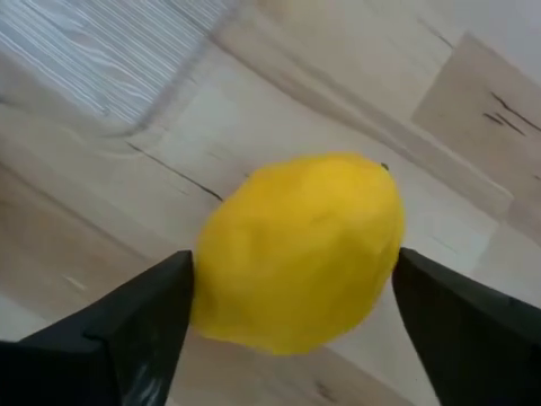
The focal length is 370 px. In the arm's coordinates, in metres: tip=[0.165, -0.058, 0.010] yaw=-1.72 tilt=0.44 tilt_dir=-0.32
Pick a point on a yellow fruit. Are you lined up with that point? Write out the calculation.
Yellow fruit: pixel (301, 254)
Where the gripper would land: (294, 266)
Error right in the picture ≈ -0.002 m
Error up in the picture ≈ 0.005 m
Picture right, in the arm's axes = (cos(yaw), sin(yaw)) = (cos(-1.72), sin(-1.72)) = (-0.149, -0.989)
Picture up, in the arm's axes = (-sin(yaw), cos(yaw)) = (0.989, -0.149)
Move = error right * picture right + error up * picture up = -0.002 * (-0.149, -0.989) + 0.005 * (0.989, -0.149) = (0.005, 0.001) m
Goal = tip + move = (0.165, -0.058) + (0.005, 0.001) = (0.170, -0.057) m
Distance to move = sqrt(0.005^2 + 0.001^2) = 0.005 m
Lined up (within 0.02 m)? 0.005 < 0.02, so yes
